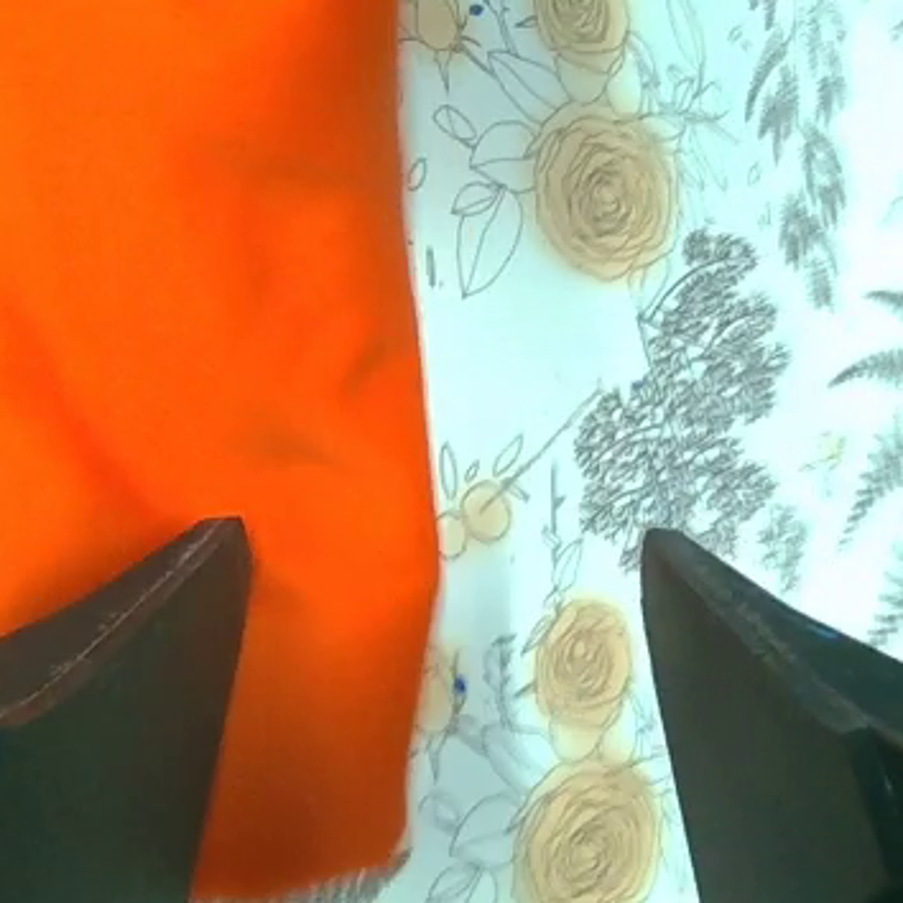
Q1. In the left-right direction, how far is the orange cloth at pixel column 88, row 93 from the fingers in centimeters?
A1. 4.9 centimeters left

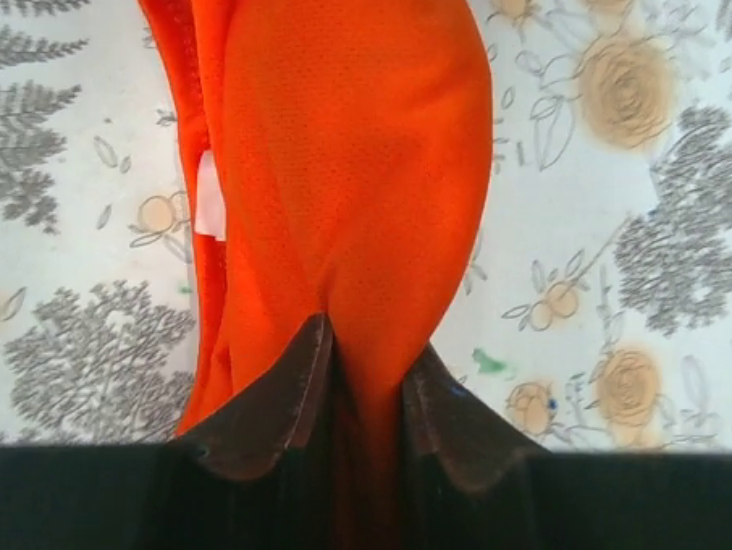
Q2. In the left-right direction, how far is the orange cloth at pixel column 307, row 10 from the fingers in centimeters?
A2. 1.2 centimeters left

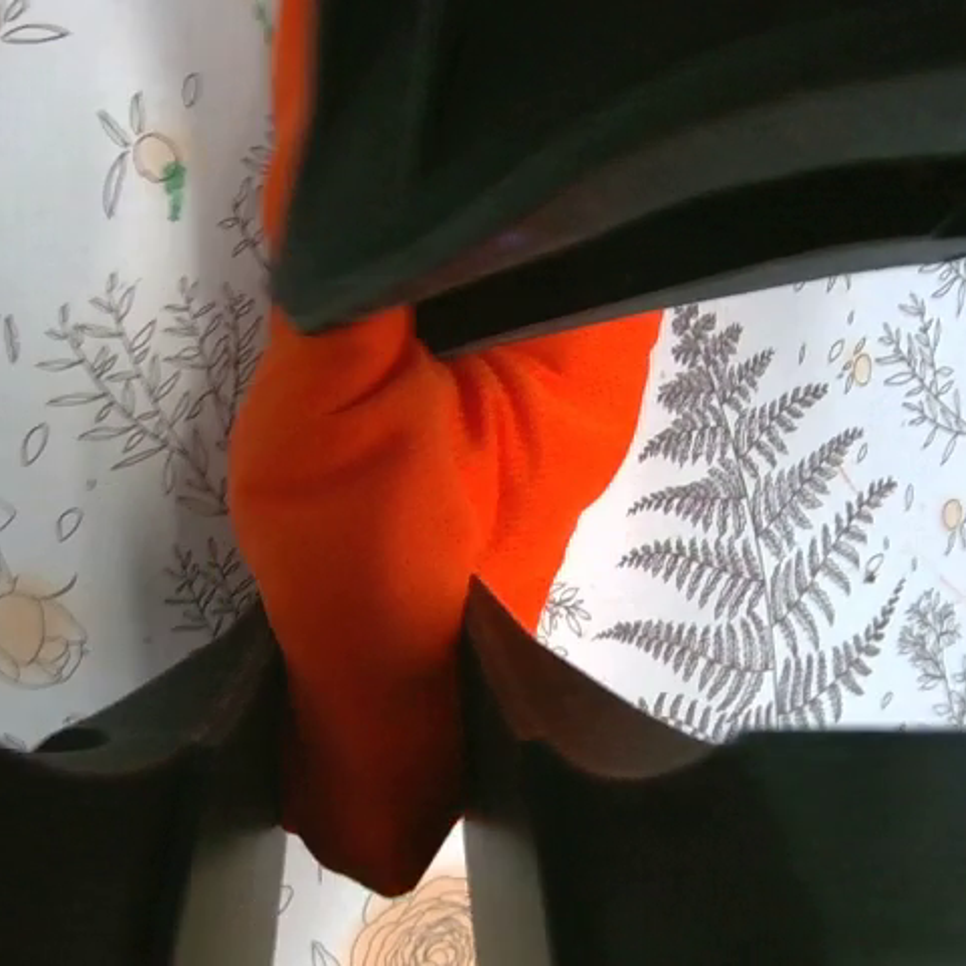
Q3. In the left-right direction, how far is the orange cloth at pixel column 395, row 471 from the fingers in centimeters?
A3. 0.3 centimeters right

